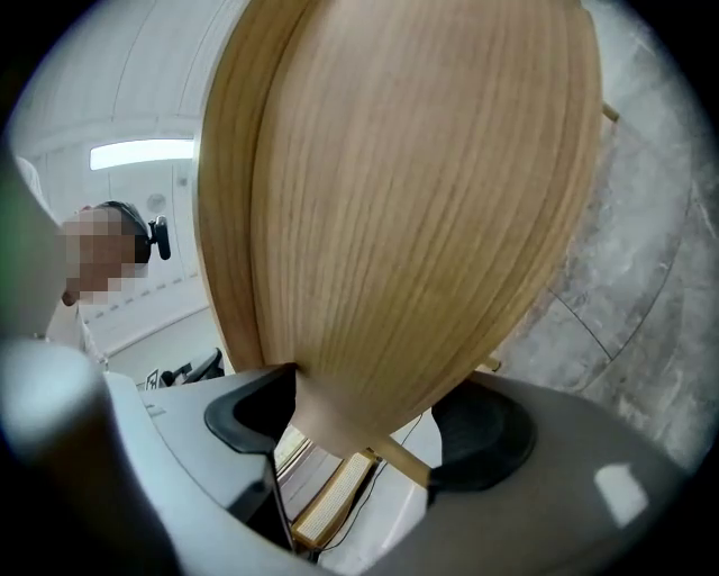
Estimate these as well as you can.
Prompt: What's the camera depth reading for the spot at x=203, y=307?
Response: 1.83 m.

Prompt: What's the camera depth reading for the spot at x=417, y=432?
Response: 0.70 m.

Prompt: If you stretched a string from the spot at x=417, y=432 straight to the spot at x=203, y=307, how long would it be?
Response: 2.74 m.

